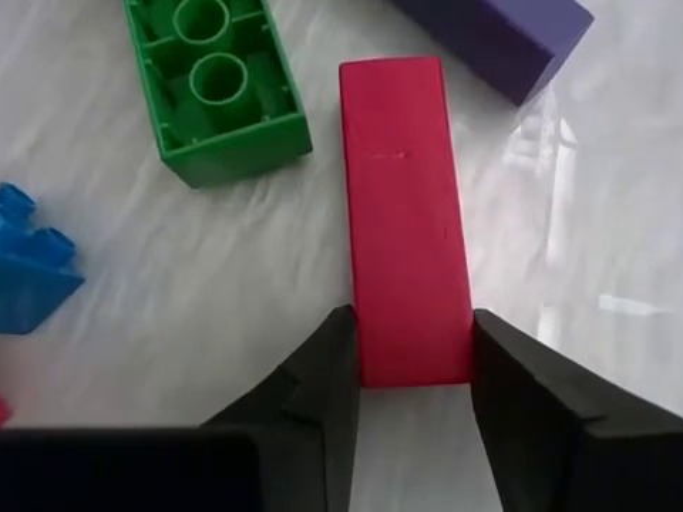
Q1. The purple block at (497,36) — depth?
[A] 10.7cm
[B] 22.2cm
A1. [A] 10.7cm

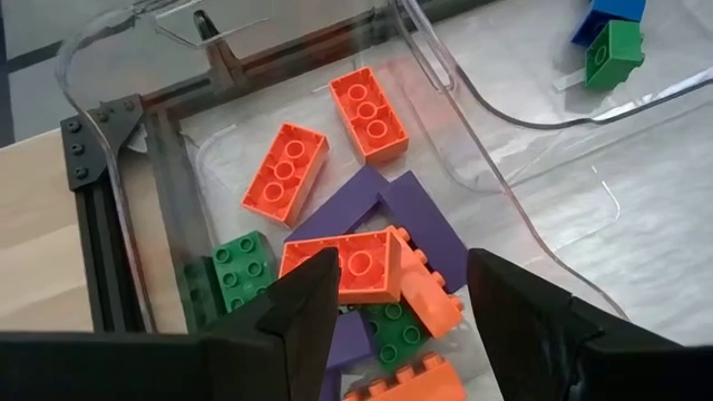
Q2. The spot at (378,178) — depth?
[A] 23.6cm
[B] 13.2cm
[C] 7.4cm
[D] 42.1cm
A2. [A] 23.6cm

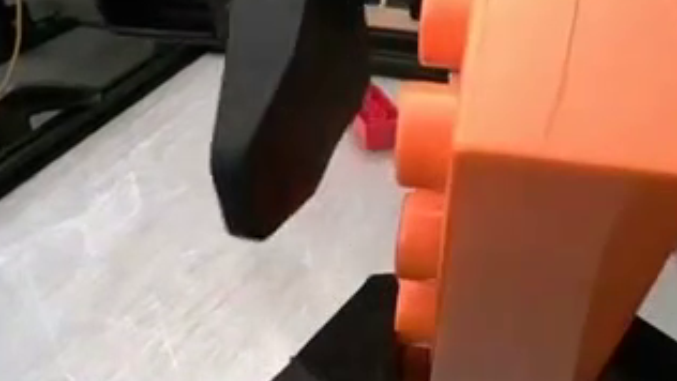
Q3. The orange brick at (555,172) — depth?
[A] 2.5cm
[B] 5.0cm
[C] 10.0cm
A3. [B] 5.0cm

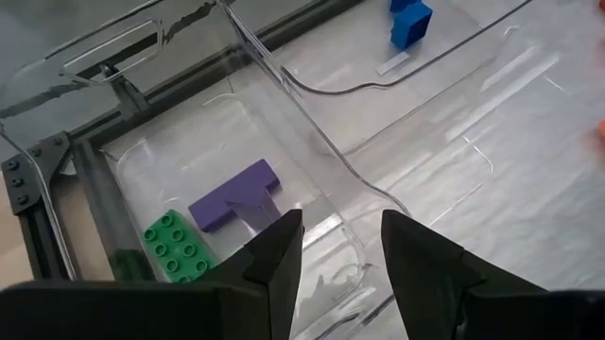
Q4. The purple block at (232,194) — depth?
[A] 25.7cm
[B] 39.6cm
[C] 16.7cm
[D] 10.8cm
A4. [A] 25.7cm

